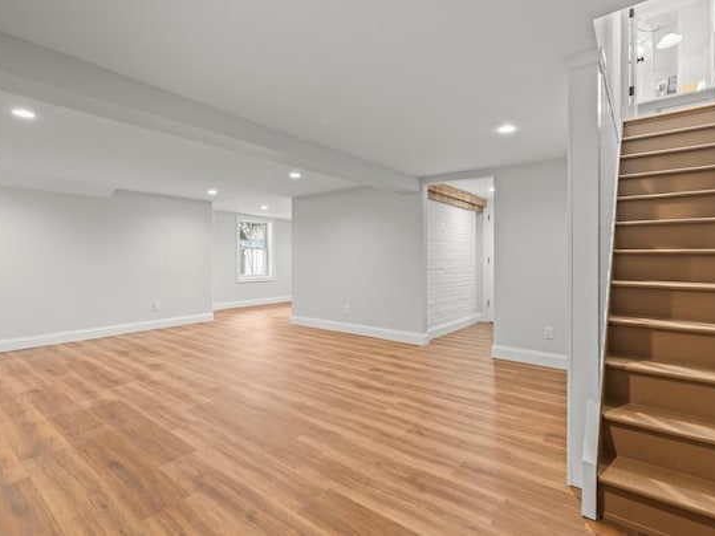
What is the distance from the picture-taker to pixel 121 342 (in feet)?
18.3

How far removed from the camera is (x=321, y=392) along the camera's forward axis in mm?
3375

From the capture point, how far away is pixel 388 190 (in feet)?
17.1

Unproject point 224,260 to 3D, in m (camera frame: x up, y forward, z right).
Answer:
(0.18, 8.96, -3.21)

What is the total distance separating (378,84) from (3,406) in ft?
13.2

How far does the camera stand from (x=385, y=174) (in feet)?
15.0

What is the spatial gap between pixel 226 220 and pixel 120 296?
330cm

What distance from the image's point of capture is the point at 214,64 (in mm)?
2148

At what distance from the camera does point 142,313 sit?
21.3 ft

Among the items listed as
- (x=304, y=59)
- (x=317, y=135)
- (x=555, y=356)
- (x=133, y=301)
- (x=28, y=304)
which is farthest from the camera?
(x=133, y=301)

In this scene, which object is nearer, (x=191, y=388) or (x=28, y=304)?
(x=191, y=388)

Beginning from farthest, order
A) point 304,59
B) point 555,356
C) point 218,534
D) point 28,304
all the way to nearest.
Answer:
point 28,304, point 555,356, point 304,59, point 218,534

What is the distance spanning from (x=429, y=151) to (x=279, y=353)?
312 centimetres

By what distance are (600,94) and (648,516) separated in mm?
2060

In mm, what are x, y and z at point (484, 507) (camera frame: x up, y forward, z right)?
(-1202, 1789, 643)

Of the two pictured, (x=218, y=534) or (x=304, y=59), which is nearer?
(x=218, y=534)

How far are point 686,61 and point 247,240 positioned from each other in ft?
31.0

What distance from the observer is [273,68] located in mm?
2188

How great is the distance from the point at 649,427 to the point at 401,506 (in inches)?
48.8

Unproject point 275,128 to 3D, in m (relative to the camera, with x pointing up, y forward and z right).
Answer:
(1.20, 3.13, -0.70)

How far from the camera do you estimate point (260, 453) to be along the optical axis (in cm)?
236

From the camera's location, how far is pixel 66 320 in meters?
5.71
